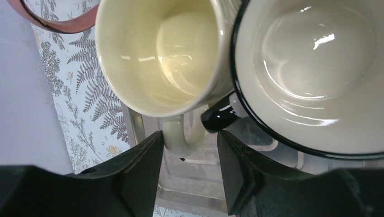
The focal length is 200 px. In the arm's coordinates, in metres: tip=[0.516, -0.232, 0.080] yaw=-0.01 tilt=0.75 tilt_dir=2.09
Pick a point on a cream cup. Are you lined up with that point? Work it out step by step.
Cream cup: at (158, 50)
Spot straight below the gripper: (190, 135)
Error right in the image: about -0.030 m
Error up in the image: about 0.063 m
Image right, in the arm's axes = (cos(yaw), sin(yaw)) = (cos(-0.01), sin(-0.01)) = (1.000, -0.010)
Image up, in the arm's axes = (-sin(yaw), cos(yaw)) = (0.010, 1.000)
Move = error right * image right + error up * image up = -0.030 * (1.000, -0.010) + 0.063 * (0.010, 1.000) = (-0.029, 0.063) m
Target = tip + move = (0.516, -0.232) + (-0.029, 0.063) = (0.487, -0.169) m
Length of the move = sqrt((-0.029)^2 + 0.063^2) = 0.069 m
Lined up (within 0.02 m)? 0.069 >= 0.02, so no
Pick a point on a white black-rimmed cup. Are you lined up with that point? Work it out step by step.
White black-rimmed cup: at (308, 68)
Spot straight below the gripper: (190, 135)
Error right in the image: about 0.078 m
Error up in the image: about 0.050 m
Image right, in the arm's axes = (cos(yaw), sin(yaw)) = (cos(-0.01), sin(-0.01)) = (1.000, -0.010)
Image up, in the arm's axes = (-sin(yaw), cos(yaw)) = (0.010, 1.000)
Move = error right * image right + error up * image up = 0.078 * (1.000, -0.010) + 0.050 * (0.010, 1.000) = (0.079, 0.049) m
Target = tip + move = (0.516, -0.232) + (0.079, 0.049) = (0.595, -0.183) m
Length of the move = sqrt(0.079^2 + 0.049^2) = 0.093 m
Lined up (within 0.02 m)? 0.093 >= 0.02, so no
